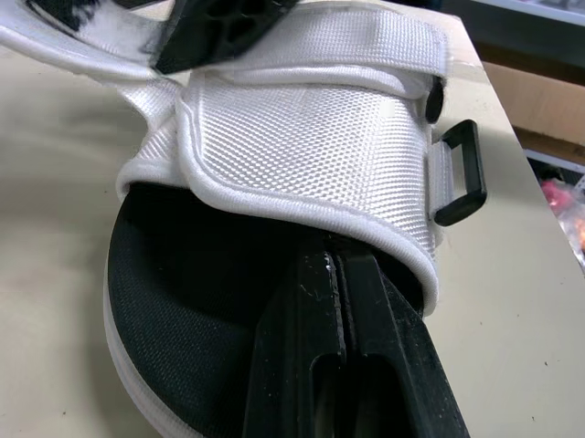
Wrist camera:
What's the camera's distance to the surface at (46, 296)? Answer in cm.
around 11.7 cm

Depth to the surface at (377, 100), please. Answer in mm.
around 116 mm

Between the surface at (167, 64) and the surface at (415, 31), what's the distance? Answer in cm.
around 8.7 cm

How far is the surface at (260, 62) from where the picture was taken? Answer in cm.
around 12.3 cm

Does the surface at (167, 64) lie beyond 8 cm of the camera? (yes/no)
yes

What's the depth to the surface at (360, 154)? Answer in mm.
around 96 mm

